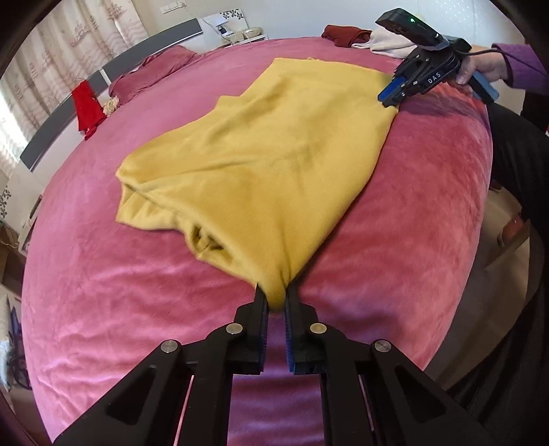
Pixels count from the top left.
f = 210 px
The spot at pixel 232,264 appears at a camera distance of 146 mm.
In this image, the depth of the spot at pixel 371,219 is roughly 151 mm.
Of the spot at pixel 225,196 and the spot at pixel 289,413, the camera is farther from the spot at pixel 225,196.
